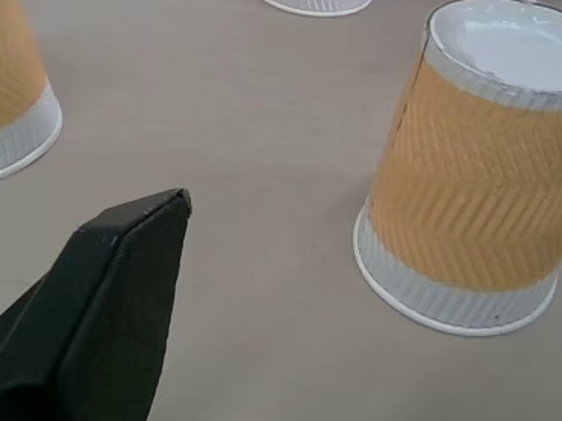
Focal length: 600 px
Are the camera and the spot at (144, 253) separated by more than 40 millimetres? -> yes
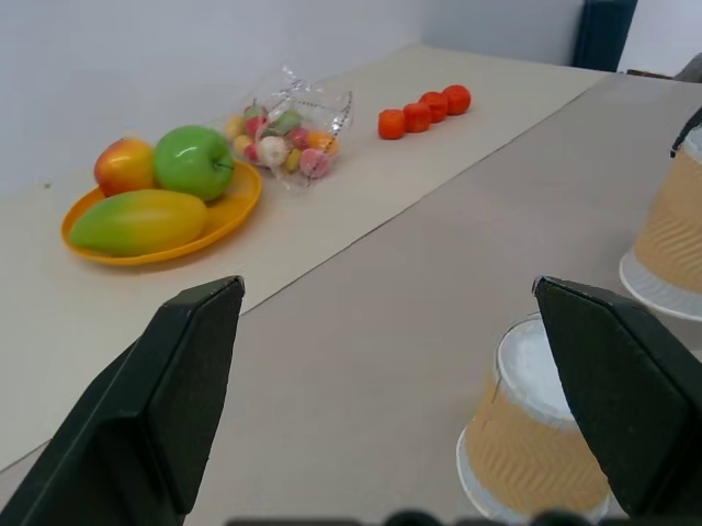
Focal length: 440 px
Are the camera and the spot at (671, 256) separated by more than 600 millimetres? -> no
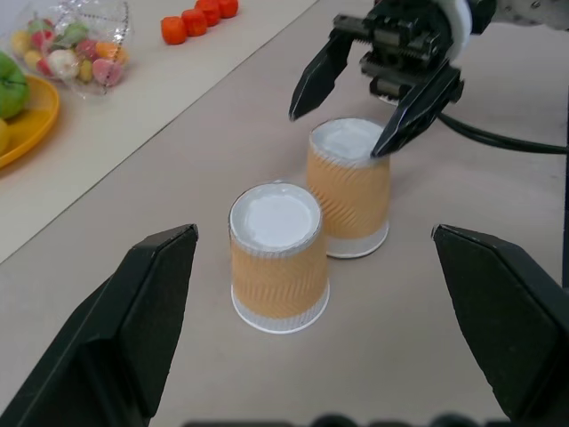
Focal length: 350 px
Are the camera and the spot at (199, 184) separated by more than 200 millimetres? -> yes
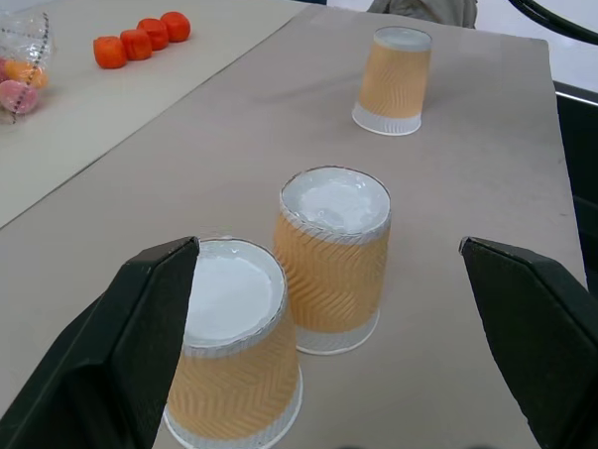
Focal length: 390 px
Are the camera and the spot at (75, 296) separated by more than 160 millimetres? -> yes
